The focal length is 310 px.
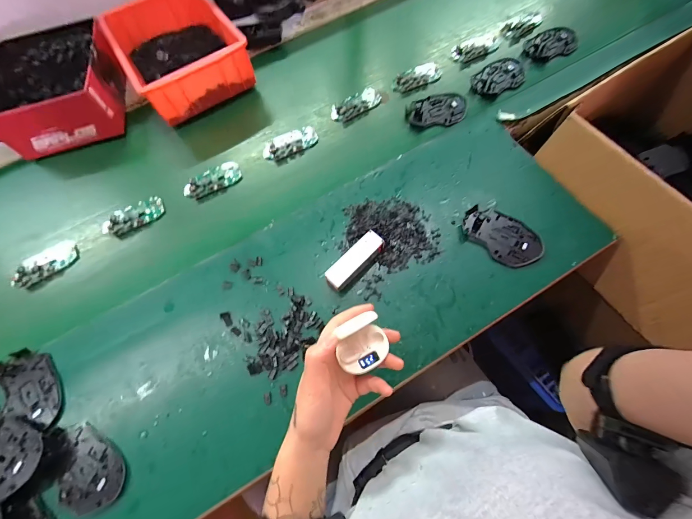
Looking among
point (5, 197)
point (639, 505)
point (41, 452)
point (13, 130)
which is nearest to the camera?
point (639, 505)

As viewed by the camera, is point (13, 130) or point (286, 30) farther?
point (286, 30)

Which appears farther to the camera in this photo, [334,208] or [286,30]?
[286,30]

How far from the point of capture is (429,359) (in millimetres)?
405

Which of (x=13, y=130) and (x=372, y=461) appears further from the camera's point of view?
(x=13, y=130)

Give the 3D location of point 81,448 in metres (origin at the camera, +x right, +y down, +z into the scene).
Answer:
(-0.328, 0.234, 0.386)

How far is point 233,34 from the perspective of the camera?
1.846ft

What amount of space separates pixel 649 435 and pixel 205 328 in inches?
18.01

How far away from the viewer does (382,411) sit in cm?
46.6

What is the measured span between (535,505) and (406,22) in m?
1.056

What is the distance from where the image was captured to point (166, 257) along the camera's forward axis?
486 millimetres

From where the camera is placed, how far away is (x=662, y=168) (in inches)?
26.43

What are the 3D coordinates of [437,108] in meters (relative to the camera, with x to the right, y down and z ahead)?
(0.170, -0.279, 0.575)

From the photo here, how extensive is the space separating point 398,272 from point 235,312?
0.795 feet

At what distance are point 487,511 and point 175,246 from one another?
49.9cm

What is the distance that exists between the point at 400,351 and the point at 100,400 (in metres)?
0.400

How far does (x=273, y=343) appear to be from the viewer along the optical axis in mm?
421

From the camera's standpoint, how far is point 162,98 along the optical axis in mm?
539

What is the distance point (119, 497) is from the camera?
0.367 metres

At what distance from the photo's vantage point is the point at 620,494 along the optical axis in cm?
19.3

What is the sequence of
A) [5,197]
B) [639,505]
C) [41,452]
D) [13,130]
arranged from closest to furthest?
[639,505] < [41,452] < [13,130] < [5,197]

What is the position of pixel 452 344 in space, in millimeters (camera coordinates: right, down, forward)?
(144, 114, 418)

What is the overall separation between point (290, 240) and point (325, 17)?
1.830ft
